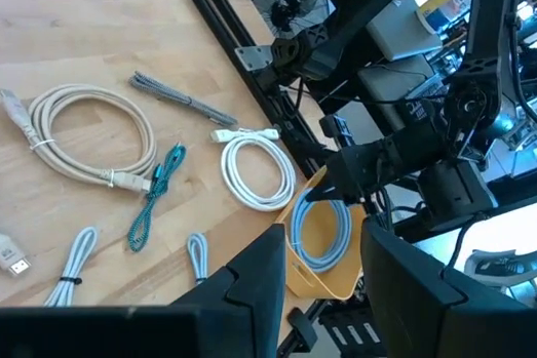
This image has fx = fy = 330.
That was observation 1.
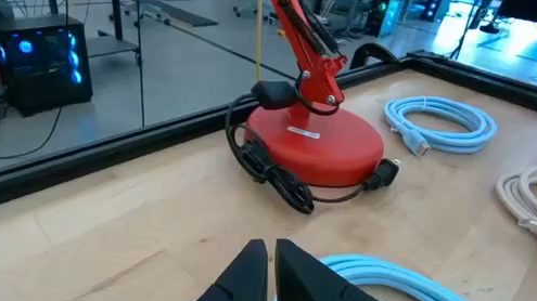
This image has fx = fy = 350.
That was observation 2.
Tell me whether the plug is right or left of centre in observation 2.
right

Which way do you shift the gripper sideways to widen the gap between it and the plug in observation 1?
right

